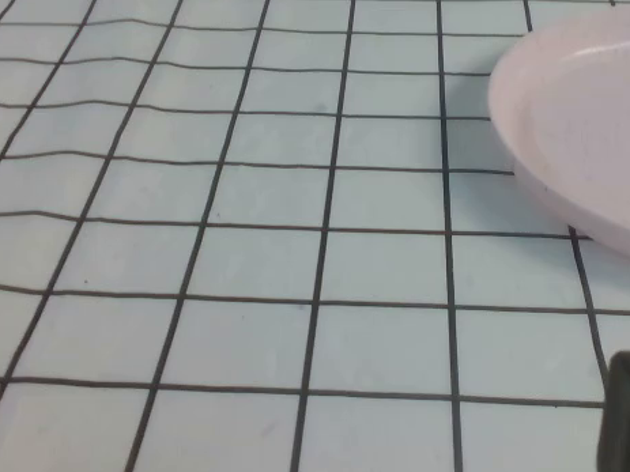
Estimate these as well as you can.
How far is the spot at <527, 185> from where the picture was taken? 315 mm.
In this picture, how far from the camera is the spot at <275, 97>? 389 mm.
How much depth separates the spot at <442, 404> from the spot at <257, 106>? 130 mm.
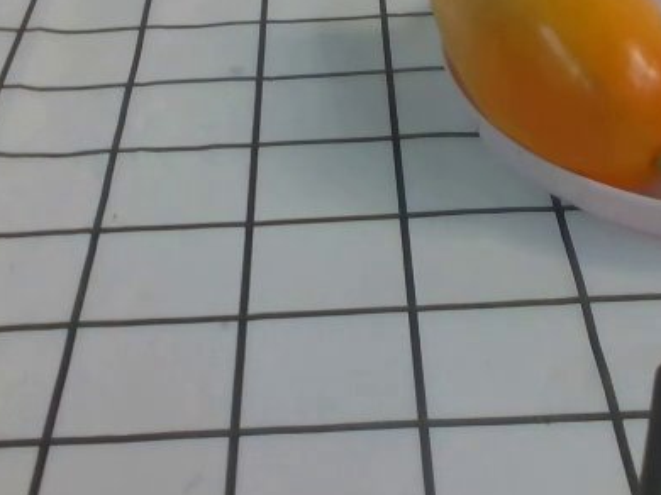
How far is the spot at <33, 283> from where the picture was taken? 305 mm.
In this picture, how far from the camera is the spot at <449, 358>? 272 mm.
How much depth separates the spot at <36, 404> from the spot at <277, 33>? 119 mm.
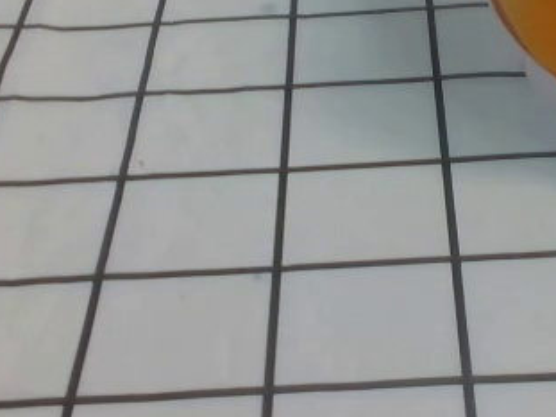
How far is the spot at <304, 117> from where the picture was taken? 333 mm.
In this picture, how far from the camera is the spot at <317, 154>? 319 mm.
